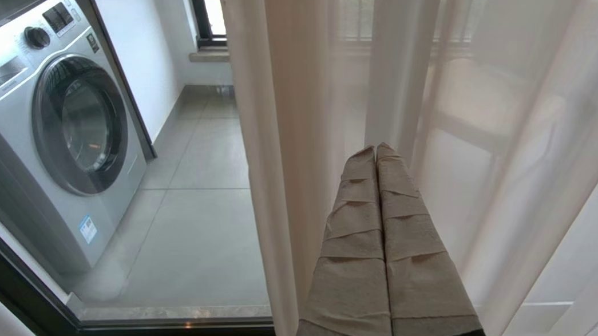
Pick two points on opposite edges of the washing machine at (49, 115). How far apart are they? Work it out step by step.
Physical span ≈ 78.7 cm
Edges: (5, 12), (106, 246)
Span in the image = √((106 − 5)² + (246 − 12)²) = 255 px
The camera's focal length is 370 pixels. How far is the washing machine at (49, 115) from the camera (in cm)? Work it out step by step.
Depth = focal length × physical span / span in the image = 370 × 78.7 / 255 = 114.2 cm
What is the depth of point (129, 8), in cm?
152.5
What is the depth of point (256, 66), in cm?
37.0
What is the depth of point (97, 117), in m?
1.277
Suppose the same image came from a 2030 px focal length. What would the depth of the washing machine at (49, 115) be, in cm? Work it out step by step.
Depth = focal length × physical span / span in the image = 2030 × 78.7 / 255 = 626.5 cm
